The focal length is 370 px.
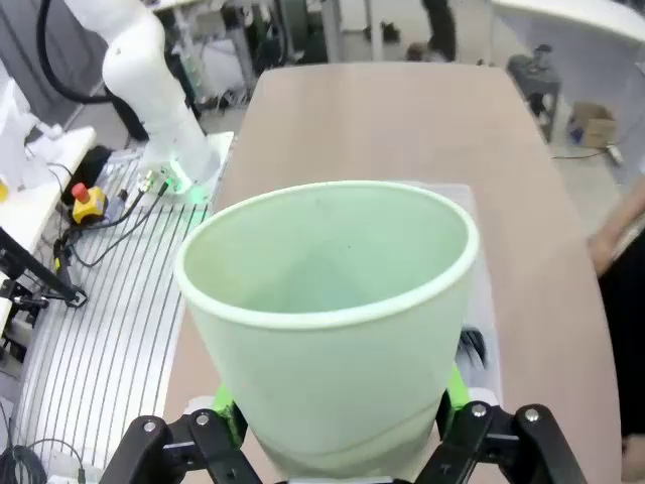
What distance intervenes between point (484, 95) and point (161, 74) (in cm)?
64.0

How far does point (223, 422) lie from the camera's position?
0.105 meters

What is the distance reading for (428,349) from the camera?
7.9cm

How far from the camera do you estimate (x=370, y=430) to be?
8.9 centimetres

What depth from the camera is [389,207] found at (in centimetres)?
13.1

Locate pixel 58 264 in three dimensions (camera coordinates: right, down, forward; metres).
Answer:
(-0.620, 0.031, 0.695)

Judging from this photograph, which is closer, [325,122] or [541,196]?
[541,196]

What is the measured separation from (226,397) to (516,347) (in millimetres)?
393

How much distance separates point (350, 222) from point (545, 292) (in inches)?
16.25

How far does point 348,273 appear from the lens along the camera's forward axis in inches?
5.82

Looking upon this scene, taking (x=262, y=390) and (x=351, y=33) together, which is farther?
(x=351, y=33)

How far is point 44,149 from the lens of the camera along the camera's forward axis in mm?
787

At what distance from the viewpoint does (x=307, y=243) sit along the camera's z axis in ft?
0.469

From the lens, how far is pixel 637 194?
0.431m

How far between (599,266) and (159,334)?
2.603 ft

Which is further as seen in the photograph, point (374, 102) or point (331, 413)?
point (374, 102)

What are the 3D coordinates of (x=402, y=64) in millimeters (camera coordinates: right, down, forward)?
(184, -437, 759)
